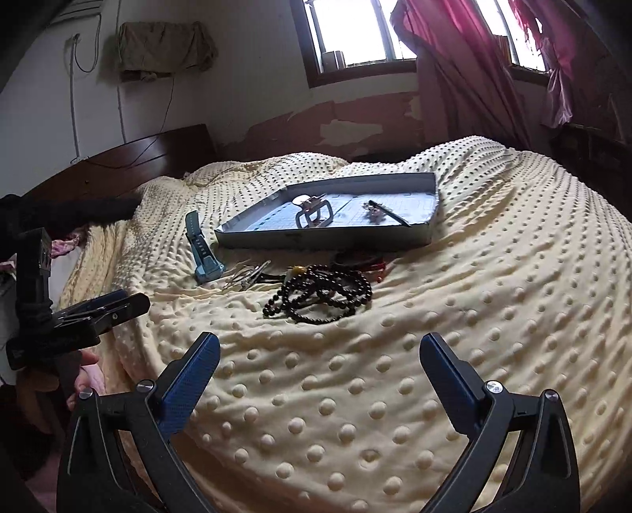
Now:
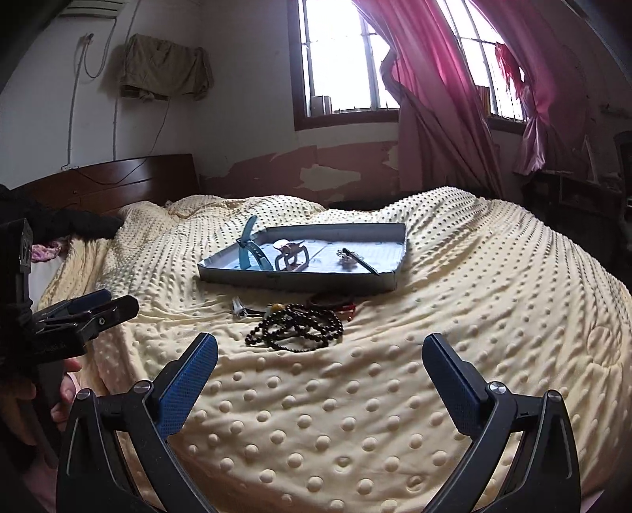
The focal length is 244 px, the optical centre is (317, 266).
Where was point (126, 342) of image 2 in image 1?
[140, 324]
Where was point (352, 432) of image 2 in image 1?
[382, 420]
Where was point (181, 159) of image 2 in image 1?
[195, 130]
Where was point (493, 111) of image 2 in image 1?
[514, 61]
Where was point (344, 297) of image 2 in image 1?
[373, 254]
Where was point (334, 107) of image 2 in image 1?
[347, 62]
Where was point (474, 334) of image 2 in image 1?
[521, 300]
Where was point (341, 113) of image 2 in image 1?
[356, 67]
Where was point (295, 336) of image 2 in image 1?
[318, 302]
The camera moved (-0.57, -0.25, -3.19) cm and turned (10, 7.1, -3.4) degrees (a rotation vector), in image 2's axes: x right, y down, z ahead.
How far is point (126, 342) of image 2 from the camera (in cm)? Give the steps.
Match in image 1: (140, 324)
Lens distortion: too large to triangulate
Estimated depth ≈ 20.5 cm
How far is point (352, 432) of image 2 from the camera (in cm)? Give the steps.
Match in image 1: (382, 420)
Lens distortion: too large to triangulate
Estimated depth ≈ 13.1 cm
